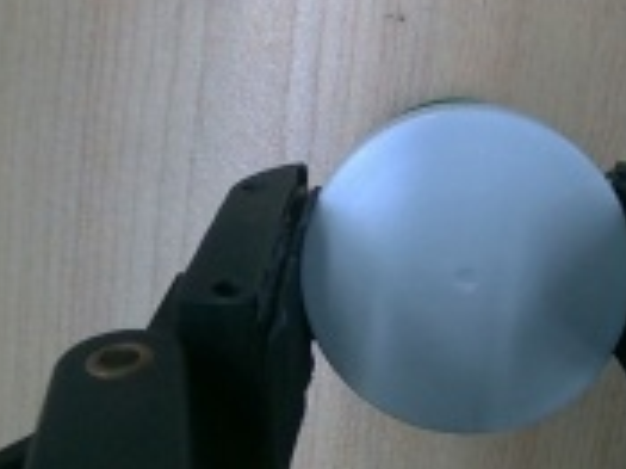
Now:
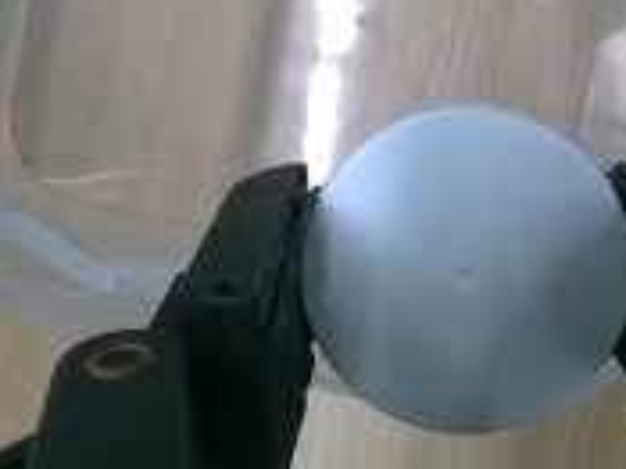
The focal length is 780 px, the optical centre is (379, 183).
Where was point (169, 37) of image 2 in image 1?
out of view
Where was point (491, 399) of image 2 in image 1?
moved
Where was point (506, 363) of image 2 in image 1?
moved
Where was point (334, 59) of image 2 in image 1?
out of view
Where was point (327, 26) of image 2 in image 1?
out of view
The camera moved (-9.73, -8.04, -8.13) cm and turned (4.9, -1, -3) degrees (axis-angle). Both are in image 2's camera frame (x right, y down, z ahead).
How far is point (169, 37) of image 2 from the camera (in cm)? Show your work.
Match in image 1: out of view, so can't triangulate
Depth ~ 24.0 cm
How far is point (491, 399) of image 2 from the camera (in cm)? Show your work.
Match in image 1: it moved, so can't triangulate
Depth ~ 8.7 cm
